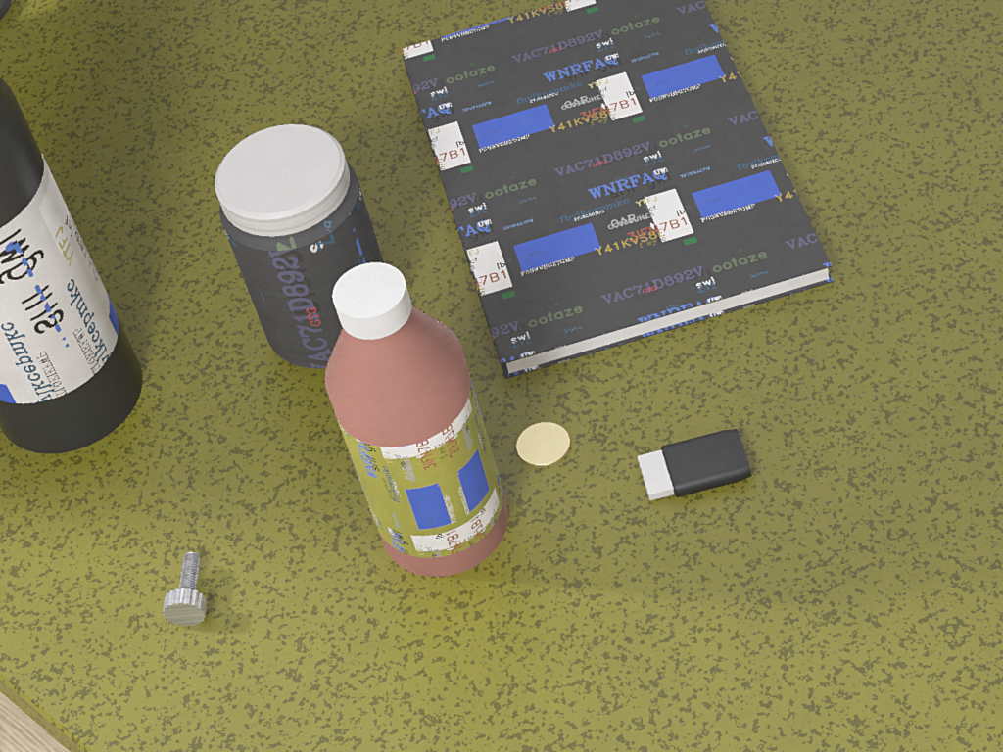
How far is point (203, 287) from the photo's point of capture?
111.0 cm

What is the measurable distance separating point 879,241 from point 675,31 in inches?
7.21

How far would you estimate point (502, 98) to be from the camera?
3.756 ft

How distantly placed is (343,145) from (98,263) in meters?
0.146

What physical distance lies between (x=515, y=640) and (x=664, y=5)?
40.2 centimetres

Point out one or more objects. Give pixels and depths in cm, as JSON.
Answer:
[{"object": "book", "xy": [607, 176], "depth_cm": 109.4}, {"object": "plug", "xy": [694, 465], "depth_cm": 97.1}]

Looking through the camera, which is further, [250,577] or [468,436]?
[250,577]

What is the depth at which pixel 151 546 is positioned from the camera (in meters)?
1.007

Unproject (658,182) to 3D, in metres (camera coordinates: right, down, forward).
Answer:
(0.080, -0.098, 1.085)

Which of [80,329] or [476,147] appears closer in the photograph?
[80,329]

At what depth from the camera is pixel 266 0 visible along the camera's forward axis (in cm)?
125.0

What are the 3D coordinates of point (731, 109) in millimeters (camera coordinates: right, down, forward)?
(119, -138, 1110)

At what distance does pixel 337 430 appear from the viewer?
40.66 inches

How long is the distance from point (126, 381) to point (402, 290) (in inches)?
9.59

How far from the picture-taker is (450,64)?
1169 mm

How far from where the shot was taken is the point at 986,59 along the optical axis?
1.118 metres

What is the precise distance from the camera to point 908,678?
2.932ft

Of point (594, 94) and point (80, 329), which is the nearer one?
point (80, 329)
